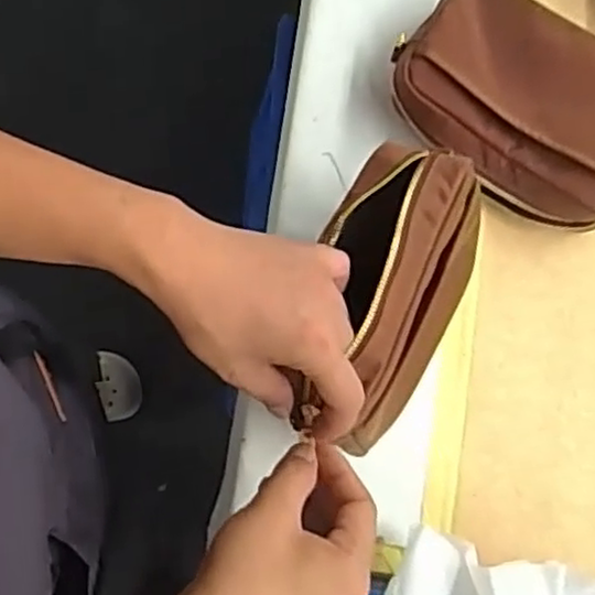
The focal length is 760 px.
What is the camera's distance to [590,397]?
59.1 centimetres

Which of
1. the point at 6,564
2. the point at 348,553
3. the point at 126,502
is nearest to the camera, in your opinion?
the point at 6,564

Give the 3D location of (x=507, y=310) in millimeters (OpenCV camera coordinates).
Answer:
(150, 7, 585)

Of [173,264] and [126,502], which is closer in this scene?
[173,264]

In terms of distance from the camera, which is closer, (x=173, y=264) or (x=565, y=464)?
(x=173, y=264)

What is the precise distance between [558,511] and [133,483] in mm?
841

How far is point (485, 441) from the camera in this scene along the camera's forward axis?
22.59 inches

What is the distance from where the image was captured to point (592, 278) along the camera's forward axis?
1.968ft

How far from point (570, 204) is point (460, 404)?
0.529ft

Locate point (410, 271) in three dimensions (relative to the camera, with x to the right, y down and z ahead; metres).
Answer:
(0.062, -0.016, 0.446)

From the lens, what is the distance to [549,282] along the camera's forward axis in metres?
0.596

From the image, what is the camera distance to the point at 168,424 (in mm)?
1278

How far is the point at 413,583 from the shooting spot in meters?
0.492

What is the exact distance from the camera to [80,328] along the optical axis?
1.215 m

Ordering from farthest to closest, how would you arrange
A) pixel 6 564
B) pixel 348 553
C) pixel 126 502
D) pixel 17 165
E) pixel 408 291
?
pixel 126 502 → pixel 408 291 → pixel 348 553 → pixel 17 165 → pixel 6 564

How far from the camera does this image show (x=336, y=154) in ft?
1.903

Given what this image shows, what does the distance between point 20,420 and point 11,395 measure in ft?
0.045

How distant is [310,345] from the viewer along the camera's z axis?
0.386 m

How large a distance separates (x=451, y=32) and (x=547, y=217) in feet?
0.489

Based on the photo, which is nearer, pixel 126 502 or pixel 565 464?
pixel 565 464

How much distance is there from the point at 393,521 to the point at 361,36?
1.181 feet

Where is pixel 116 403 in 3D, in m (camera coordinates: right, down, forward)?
(-0.301, 0.174, 1.244)

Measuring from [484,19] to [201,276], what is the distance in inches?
12.31
